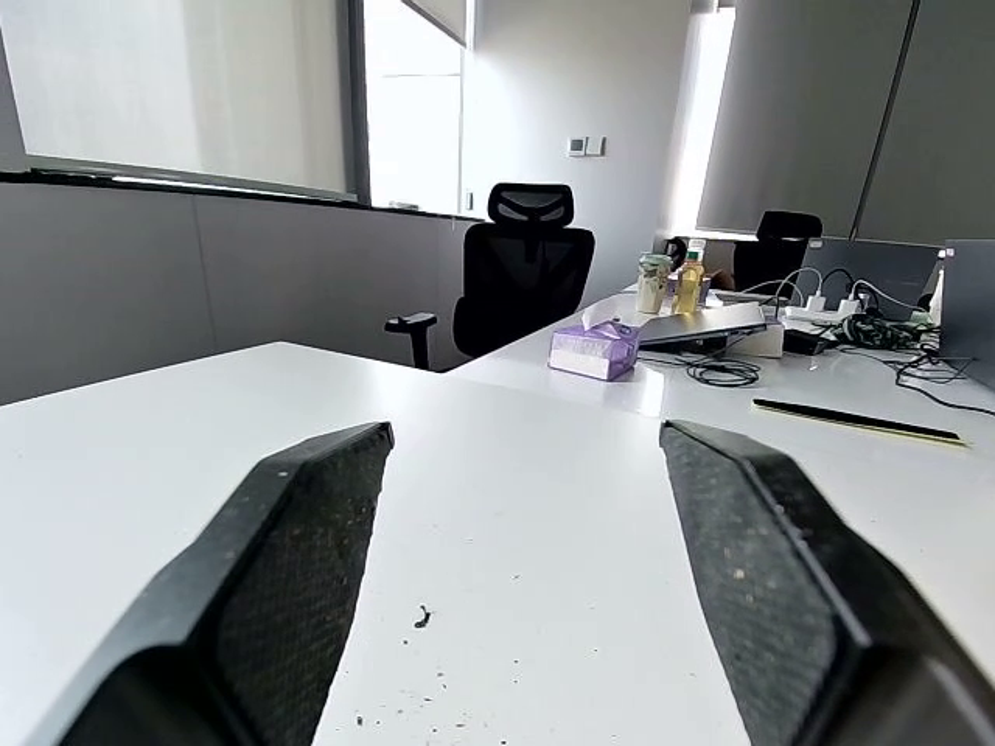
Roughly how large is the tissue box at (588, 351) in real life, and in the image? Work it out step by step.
Real span ≈ 12.5 cm
Edge pixels: (551, 351), (636, 351)
Span in pixels = 636 − 551 = 85 px
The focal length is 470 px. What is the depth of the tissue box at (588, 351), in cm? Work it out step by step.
Depth = focal length × real span / span in pixels = 470 × 12.5 / 85 = 69.1 cm
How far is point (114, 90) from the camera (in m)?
1.006
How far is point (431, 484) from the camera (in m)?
0.355
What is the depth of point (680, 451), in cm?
9.0
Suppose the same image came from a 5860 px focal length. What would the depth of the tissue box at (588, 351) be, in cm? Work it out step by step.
Depth = focal length × real span / span in pixels = 5860 × 12.5 / 85 = 861.8 cm
